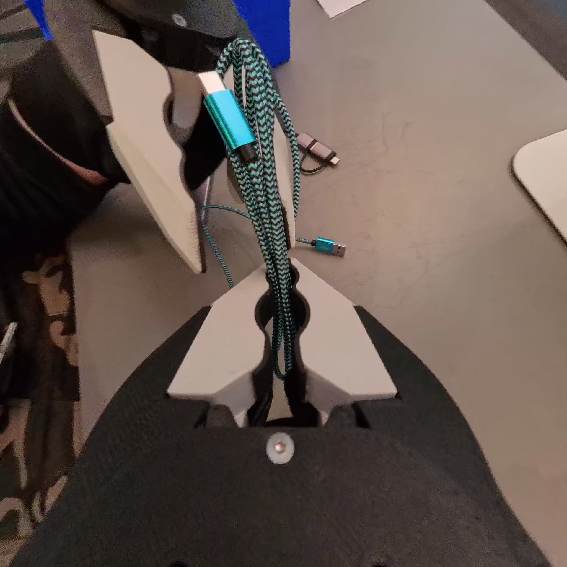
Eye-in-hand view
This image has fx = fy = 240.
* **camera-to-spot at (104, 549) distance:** 37 millimetres
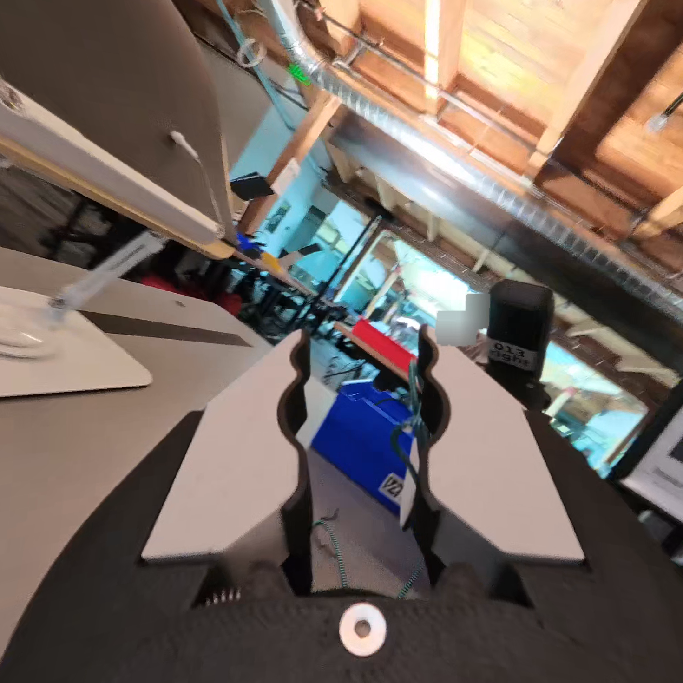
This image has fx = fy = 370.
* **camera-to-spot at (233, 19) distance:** 4894 millimetres
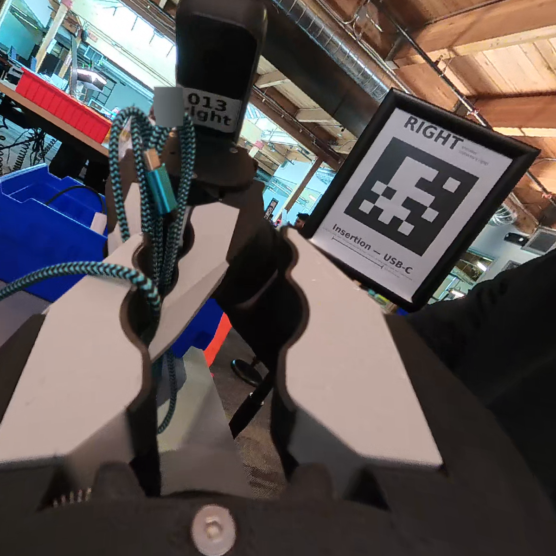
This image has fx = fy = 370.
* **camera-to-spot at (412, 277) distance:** 691 millimetres
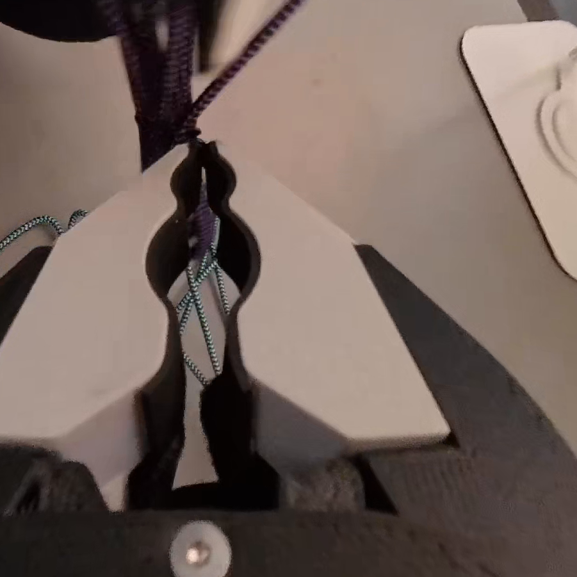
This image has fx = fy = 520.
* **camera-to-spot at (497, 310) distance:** 392 millimetres
